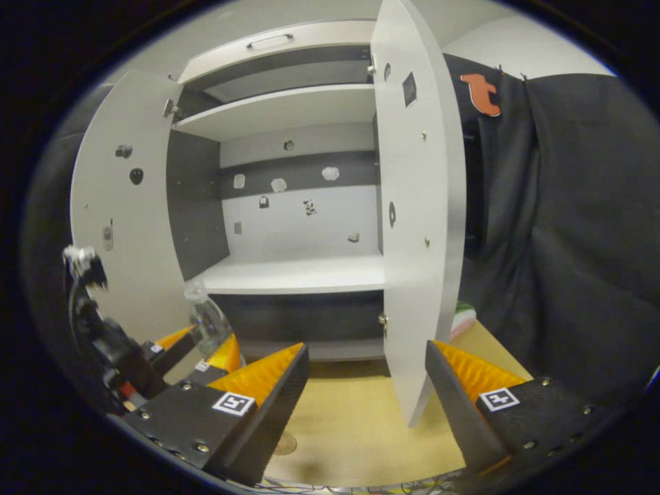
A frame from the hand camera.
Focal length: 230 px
> From this vantage point, how far off is pixel (517, 132)? (Unit: millimeters) Tell me briefly.
The z-distance from the camera to pixel (517, 132) is 536 millimeters.
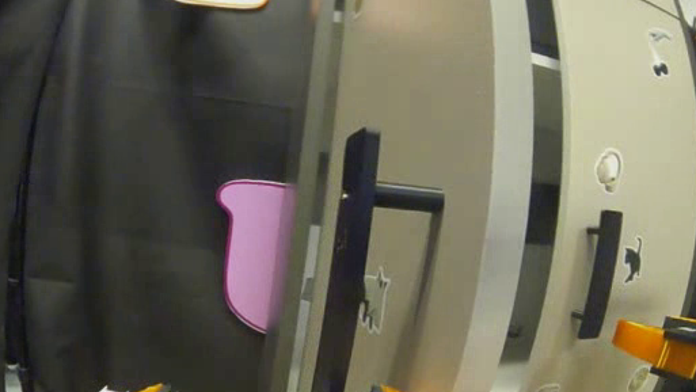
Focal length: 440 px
> From this vantage point, how far off is pixel (646, 261)? (Unit: millimeters) Tell me briefly.
The z-distance from the camera to pixel (646, 261) is 418 millimeters.
